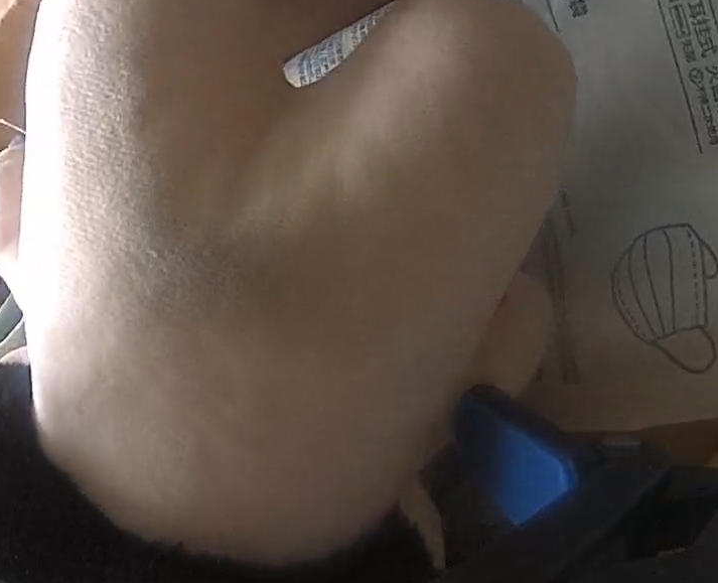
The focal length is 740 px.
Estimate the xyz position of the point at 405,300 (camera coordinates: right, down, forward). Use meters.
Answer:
(0.007, 0.001, 0.106)

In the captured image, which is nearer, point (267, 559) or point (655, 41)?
point (267, 559)

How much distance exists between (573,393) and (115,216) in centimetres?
13.4

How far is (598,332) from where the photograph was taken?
0.187 m

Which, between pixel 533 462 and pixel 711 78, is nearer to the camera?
pixel 533 462

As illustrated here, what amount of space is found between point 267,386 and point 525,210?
0.045 meters

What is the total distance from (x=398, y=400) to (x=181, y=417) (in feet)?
0.101

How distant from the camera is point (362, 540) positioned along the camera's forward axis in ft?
0.348

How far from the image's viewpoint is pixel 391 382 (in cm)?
10.8

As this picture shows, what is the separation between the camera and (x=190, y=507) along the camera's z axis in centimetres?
10.3

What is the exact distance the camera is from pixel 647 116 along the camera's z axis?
0.555 feet

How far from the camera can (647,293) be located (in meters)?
0.178

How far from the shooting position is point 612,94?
17.3 centimetres

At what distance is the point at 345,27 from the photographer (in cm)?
19.6

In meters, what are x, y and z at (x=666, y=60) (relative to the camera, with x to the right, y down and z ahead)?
(0.074, -0.051, 0.161)

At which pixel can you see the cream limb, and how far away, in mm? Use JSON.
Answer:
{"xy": [256, 227], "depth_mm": 102}

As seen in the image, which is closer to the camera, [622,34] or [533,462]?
[533,462]

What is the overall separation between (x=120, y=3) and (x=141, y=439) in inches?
2.45
